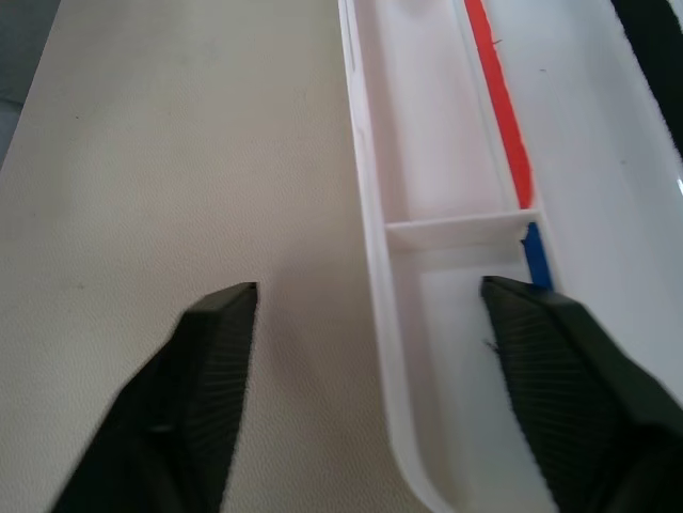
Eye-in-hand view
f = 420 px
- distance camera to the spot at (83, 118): 15.0 centimeters.
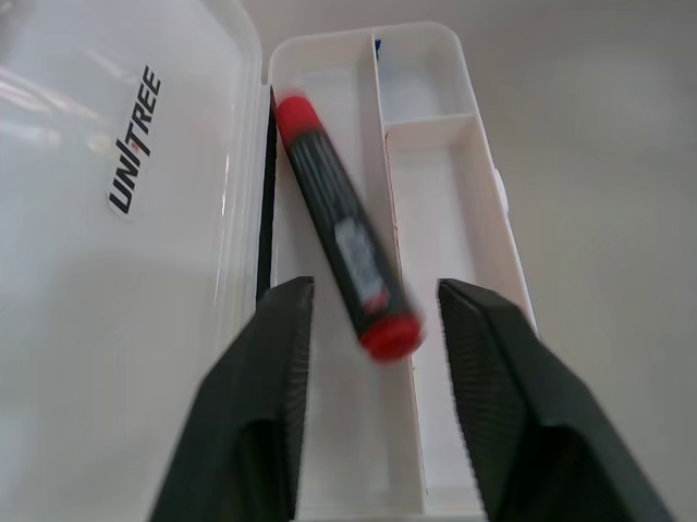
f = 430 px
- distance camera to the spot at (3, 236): 8.3 centimeters.
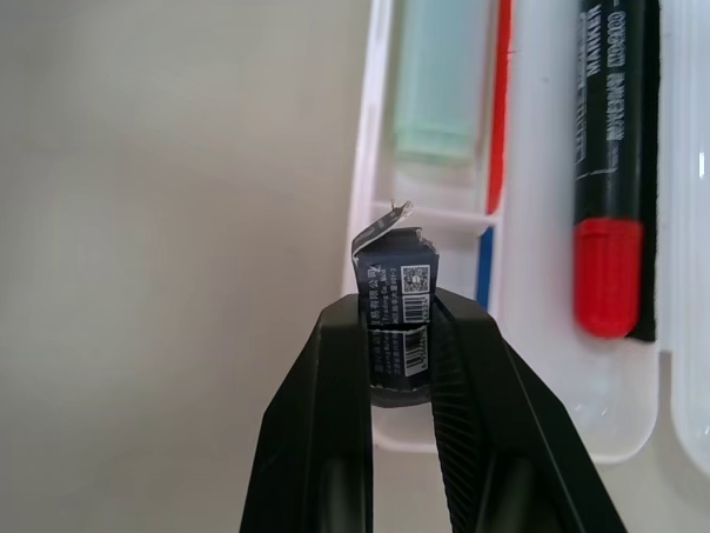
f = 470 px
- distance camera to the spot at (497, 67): 14.6 centimeters.
